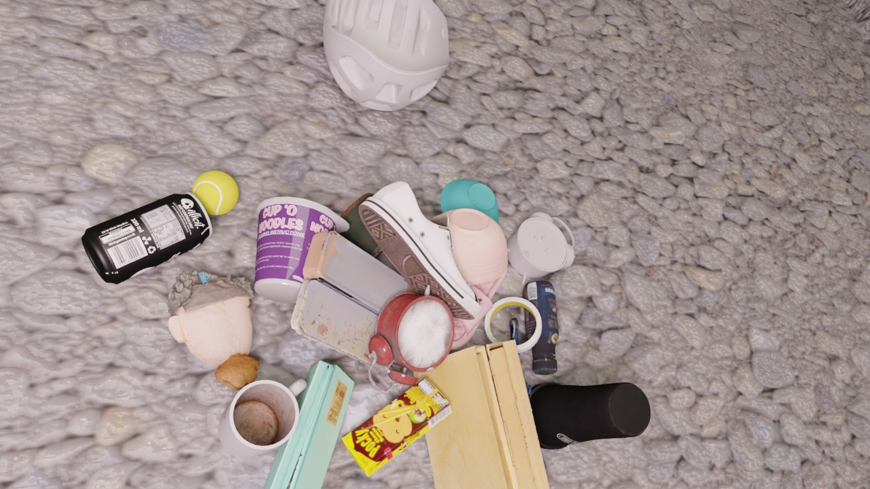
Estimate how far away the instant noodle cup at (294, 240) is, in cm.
89.7
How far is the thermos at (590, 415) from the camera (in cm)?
93.7
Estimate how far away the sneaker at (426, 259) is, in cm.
93.4
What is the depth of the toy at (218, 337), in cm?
83.2
